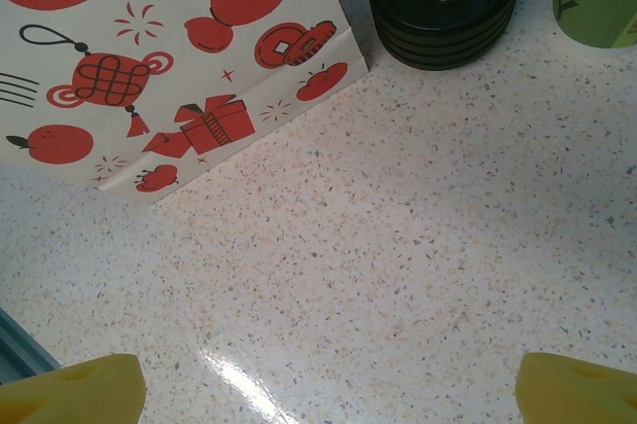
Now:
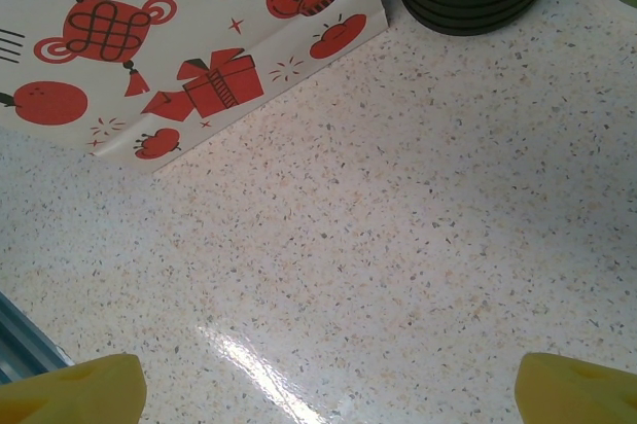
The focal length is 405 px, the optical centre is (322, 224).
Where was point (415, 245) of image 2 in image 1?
[398, 261]
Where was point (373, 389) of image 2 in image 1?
[362, 399]
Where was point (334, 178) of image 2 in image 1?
[323, 201]
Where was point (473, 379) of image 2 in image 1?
[455, 386]
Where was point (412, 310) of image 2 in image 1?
[396, 322]
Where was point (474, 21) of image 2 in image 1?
[444, 57]
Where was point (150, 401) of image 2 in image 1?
[151, 417]
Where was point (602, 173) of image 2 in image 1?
[565, 191]
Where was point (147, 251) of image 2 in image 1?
[149, 273]
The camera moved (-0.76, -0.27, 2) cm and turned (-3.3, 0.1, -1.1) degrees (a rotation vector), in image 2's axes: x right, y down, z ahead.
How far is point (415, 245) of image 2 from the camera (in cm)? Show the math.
Match in image 1: (398, 261)
Lens distortion: small
Corrected for the turn = (398, 261) rotated by (3.3, -0.1, 1.1) degrees = (396, 239)
Shift in x = 396 - 415 = -19 px
Pixels from centre = 396 - 322 = 74 px
Depth = (focal length * move right - pixels from centre * move ahead) / shift = (405 * (-0.76) - 74 * 2) / (-19) = (-307.8 - 148) / (-19) = -455.8 / (-19) = 24.0 cm
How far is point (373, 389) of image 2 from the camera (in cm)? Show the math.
Match in image 1: (362, 399)
Lens distortion: small
Corrected for the turn = (362, 399) rotated by (3.3, -0.1, 1.1) degrees = (357, 373)
Shift in x = 357 - 373 = -16 px
Pixels from centre = 357 - 322 = 35 px
Depth = (focal length * move right - pixels from centre * move ahead) / shift = (405 * (-0.76) - 35 * 2) / (-16) = (-307.8 - 70) / (-16) = -377.8 / (-16) = 23.6 cm
